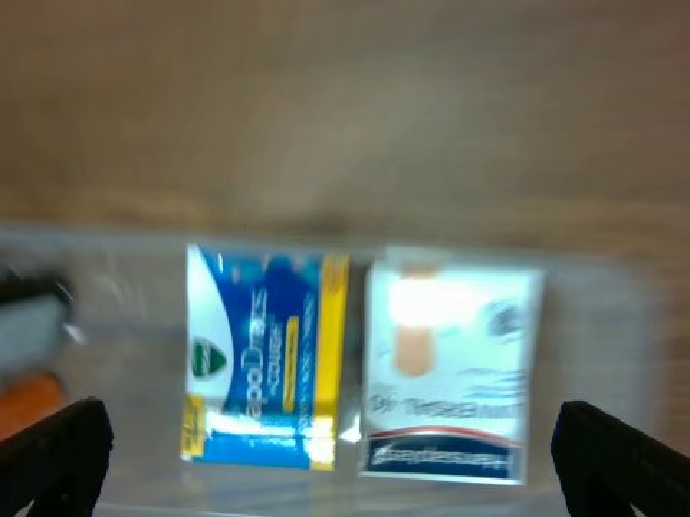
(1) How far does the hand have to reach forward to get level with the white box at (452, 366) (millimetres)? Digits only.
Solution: 104
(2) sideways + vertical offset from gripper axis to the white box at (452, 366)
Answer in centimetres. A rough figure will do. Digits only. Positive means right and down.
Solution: (6, 7)
